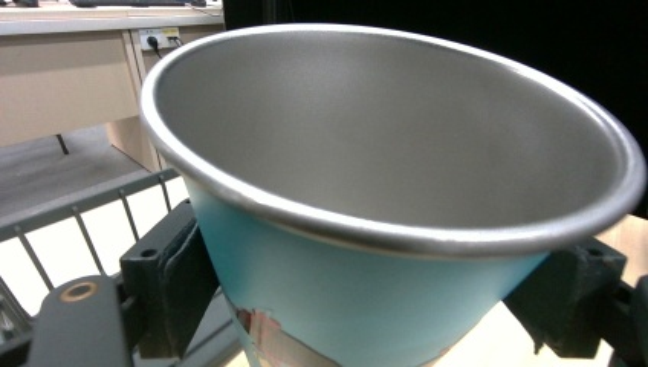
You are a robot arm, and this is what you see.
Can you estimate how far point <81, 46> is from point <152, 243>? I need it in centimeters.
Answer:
Approx. 159.6 cm.
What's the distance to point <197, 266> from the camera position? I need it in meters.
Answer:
Approx. 0.079 m.
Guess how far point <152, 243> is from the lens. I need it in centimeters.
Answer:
Approx. 7.0 cm.
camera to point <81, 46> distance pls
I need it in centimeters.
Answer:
Approx. 127.1 cm.
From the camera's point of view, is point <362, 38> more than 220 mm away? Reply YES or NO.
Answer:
NO.
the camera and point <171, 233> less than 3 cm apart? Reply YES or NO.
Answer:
NO.
